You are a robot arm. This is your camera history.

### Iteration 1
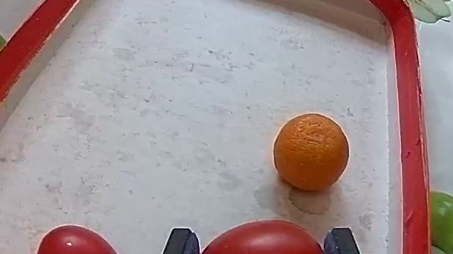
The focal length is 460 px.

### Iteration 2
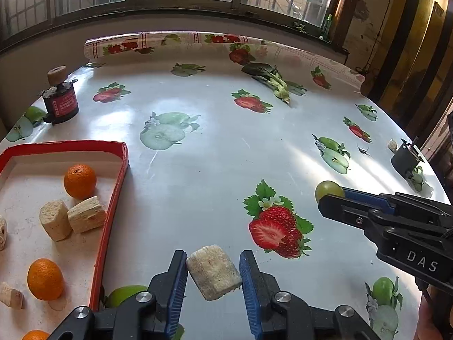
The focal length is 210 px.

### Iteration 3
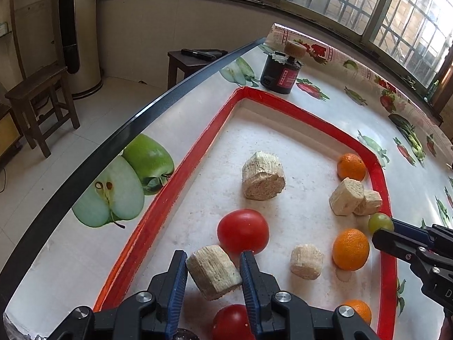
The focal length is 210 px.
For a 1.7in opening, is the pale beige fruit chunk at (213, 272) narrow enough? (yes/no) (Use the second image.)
yes
